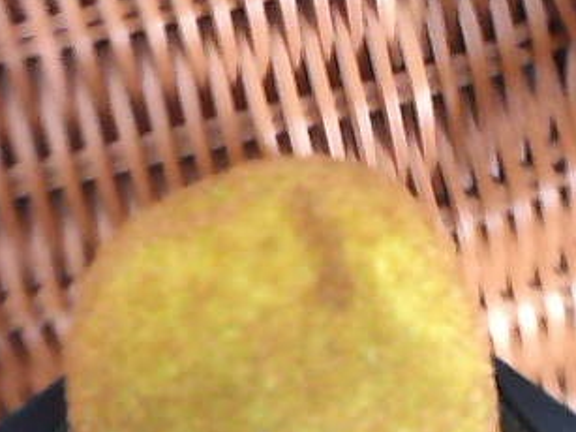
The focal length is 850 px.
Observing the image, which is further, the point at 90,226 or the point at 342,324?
the point at 90,226

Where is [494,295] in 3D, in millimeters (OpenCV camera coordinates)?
(37, 14, 152)

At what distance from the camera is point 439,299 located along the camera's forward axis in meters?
0.096

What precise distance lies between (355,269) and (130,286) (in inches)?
0.99

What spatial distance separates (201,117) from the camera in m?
0.139

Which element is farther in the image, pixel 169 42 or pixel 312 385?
pixel 169 42

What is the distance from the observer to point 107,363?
94 millimetres

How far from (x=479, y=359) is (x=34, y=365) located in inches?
3.30

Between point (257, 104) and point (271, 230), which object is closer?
point (271, 230)

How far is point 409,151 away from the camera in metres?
0.144

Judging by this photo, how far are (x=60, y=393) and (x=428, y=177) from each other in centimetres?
7.0

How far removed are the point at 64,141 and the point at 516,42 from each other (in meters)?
0.076

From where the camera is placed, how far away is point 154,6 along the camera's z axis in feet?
0.436

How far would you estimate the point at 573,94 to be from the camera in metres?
0.139

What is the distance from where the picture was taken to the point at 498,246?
14.9 cm

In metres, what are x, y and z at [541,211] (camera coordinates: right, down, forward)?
(0.044, -0.001, 0.148)

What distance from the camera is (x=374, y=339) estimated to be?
0.091 meters
